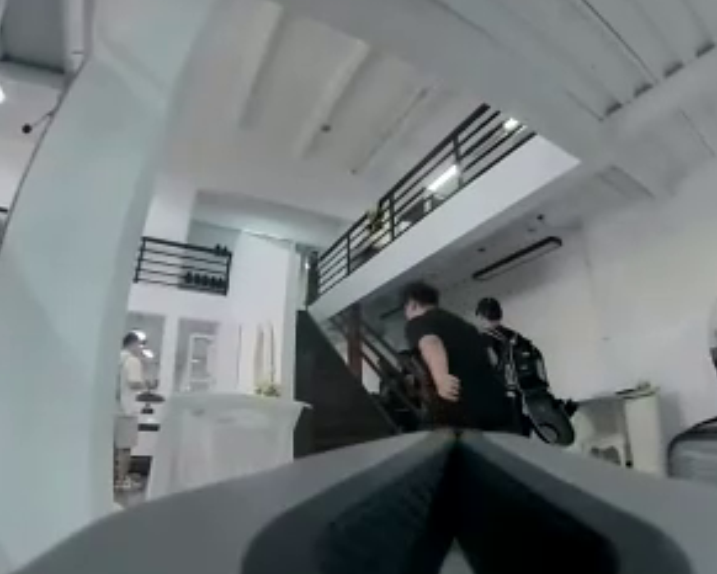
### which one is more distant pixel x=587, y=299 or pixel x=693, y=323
Pixel x=587, y=299.

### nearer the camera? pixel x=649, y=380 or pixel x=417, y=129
Pixel x=649, y=380.

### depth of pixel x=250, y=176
5.7 m.

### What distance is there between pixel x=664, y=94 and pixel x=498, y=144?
1.7 m.

